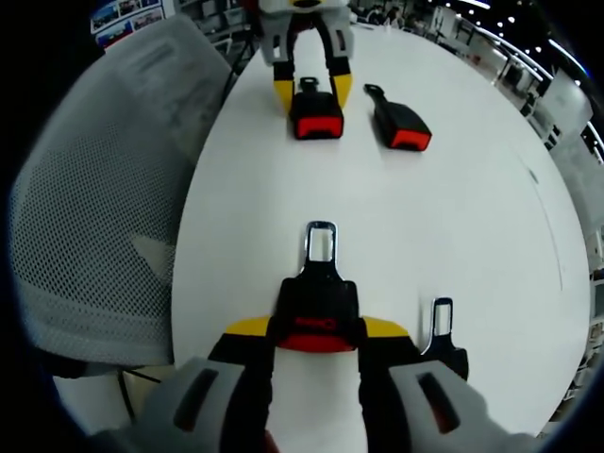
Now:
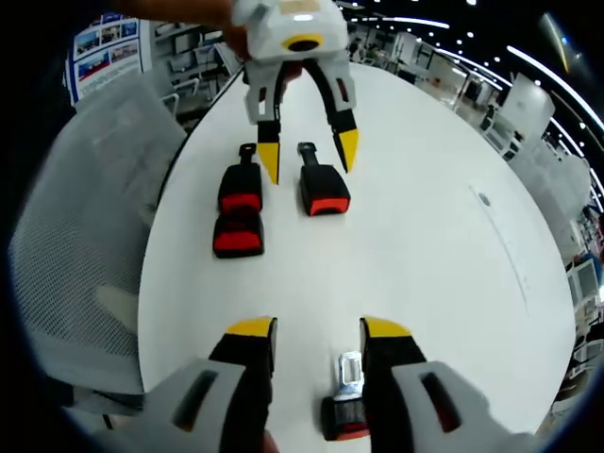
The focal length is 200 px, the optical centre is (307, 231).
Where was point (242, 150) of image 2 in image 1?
[302, 83]
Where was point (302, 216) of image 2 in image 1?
[382, 149]
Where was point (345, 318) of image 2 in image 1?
[433, 260]
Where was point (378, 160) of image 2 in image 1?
[443, 115]
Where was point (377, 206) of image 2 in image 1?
[449, 154]
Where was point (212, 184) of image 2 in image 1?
[276, 112]
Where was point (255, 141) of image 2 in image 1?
[318, 79]
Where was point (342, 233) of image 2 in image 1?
[423, 172]
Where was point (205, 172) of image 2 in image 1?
[265, 102]
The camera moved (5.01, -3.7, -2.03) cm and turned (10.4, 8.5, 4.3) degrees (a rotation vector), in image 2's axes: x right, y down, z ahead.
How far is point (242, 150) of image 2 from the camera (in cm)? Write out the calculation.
Match in image 1: (302, 83)
Lens distortion: too large to triangulate
Estimated depth ≈ 28.7 cm
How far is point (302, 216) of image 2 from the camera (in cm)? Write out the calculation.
Match in image 1: (382, 149)
Lens distortion: too large to triangulate
Estimated depth ≈ 22.9 cm
